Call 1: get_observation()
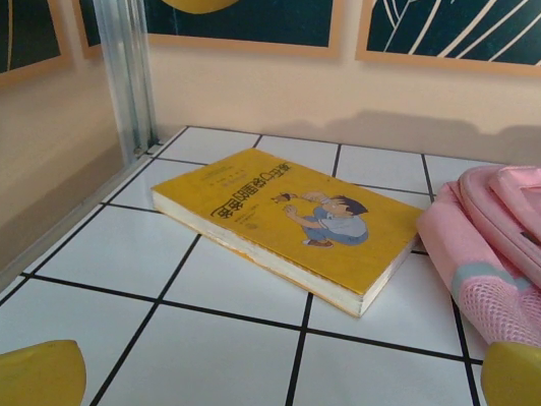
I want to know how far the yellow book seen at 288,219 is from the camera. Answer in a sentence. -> The estimated depth of the yellow book seen at 288,219 from the camera is 13.0 inches.
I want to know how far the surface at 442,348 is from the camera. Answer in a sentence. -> Relative to the camera, the surface at 442,348 sits at a depth of 9.5 inches.
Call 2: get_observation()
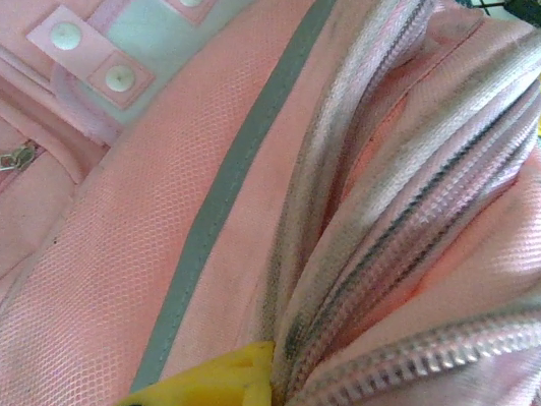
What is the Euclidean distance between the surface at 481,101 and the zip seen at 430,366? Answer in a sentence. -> Measured point to point, the surface at 481,101 and the zip seen at 430,366 are 2.3 inches apart.
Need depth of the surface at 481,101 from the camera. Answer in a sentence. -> The distance between the lens and the surface at 481,101 is 3.4 inches.
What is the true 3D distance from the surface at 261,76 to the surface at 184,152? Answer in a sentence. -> Measured in 3D, the distance from the surface at 261,76 to the surface at 184,152 is 1.6 inches.
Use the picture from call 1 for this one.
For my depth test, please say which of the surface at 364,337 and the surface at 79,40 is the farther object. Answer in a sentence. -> Given the surface at 364,337 and the surface at 79,40, the farther one from the lens is the surface at 79,40.
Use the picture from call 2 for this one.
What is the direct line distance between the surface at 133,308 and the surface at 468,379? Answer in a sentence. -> A string stretched from the surface at 133,308 to the surface at 468,379 would measure 4.5 inches.
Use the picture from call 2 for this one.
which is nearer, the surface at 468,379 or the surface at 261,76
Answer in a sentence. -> Between the surface at 468,379 and the surface at 261,76, the one that comes first in depth is the surface at 468,379.
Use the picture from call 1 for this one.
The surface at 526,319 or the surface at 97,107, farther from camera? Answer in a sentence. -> Of the surface at 526,319 and the surface at 97,107, the one with the larger depth is the surface at 97,107.
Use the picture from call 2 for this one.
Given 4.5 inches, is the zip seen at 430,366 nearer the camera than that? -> Yes.
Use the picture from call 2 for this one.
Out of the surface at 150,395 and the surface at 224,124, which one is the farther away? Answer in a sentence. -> Of the surface at 150,395 and the surface at 224,124, the more remote from the camera is the surface at 224,124.
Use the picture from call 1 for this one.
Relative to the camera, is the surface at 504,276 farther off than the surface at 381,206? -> No.
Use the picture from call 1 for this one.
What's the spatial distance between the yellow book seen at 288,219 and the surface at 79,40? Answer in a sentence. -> A string stretched from the yellow book seen at 288,219 to the surface at 79,40 would measure 11.6 inches.
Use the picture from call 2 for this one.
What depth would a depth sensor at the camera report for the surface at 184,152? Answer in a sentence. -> Looking through the camera, the surface at 184,152 is about 6.1 inches away.
